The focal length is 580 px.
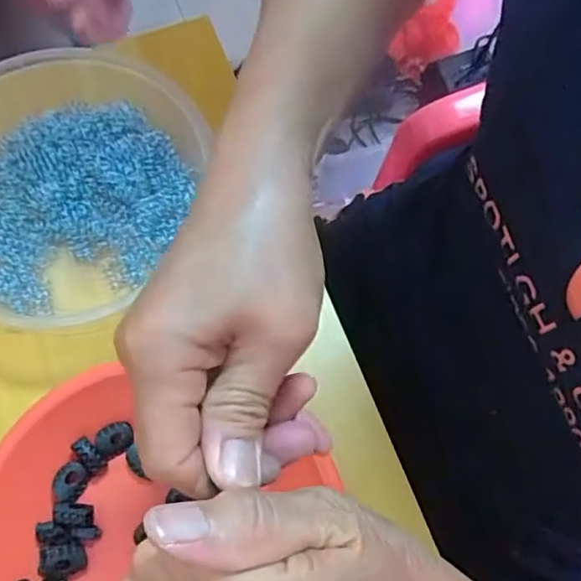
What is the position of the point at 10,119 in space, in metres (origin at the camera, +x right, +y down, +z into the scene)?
(-0.186, -0.112, 0.383)

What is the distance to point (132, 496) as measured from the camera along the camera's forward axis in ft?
1.013

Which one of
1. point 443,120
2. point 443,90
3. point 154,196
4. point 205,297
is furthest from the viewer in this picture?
point 443,90

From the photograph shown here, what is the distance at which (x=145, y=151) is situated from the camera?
38.0cm

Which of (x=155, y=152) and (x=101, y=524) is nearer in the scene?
(x=101, y=524)

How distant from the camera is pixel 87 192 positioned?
36.9 centimetres

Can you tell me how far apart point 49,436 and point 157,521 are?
0.574 feet

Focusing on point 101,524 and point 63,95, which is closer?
point 101,524

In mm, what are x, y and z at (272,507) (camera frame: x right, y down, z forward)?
(-6, 69, 179)

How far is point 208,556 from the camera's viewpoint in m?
0.159

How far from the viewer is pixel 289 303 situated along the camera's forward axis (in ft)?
0.635

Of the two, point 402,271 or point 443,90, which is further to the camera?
point 443,90

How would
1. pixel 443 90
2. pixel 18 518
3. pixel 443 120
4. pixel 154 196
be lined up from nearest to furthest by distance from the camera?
pixel 18 518
pixel 154 196
pixel 443 120
pixel 443 90

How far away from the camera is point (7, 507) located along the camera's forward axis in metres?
0.292

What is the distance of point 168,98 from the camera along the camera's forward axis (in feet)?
1.219

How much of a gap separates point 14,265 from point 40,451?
121 mm

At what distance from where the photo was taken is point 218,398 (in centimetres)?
19.7

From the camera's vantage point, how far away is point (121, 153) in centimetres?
37.5

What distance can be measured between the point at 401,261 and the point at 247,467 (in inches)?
9.74

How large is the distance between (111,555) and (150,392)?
0.548 ft

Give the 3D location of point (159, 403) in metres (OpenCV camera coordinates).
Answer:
(-0.043, 0.037, 0.184)

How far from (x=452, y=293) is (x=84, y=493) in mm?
266
